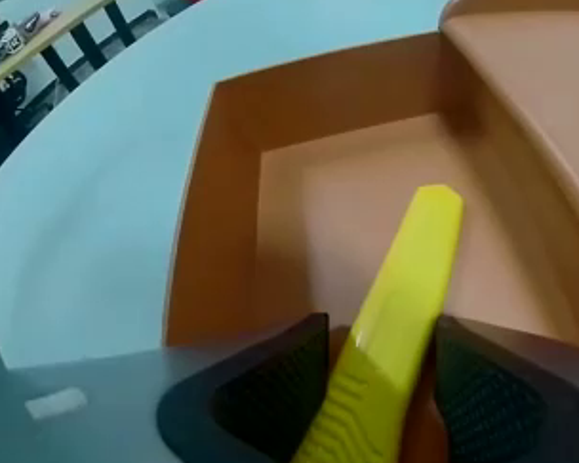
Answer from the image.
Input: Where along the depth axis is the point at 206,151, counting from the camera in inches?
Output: 4.9
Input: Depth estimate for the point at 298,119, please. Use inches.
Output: 6.2
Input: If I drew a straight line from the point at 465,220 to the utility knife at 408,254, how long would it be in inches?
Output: 1.5
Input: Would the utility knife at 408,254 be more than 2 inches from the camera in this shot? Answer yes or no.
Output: yes
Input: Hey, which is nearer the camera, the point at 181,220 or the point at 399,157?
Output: point at 181,220
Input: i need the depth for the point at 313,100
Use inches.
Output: 5.7
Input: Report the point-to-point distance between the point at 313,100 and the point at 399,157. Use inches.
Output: 2.2
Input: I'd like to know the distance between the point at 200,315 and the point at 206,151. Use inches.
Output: 2.6
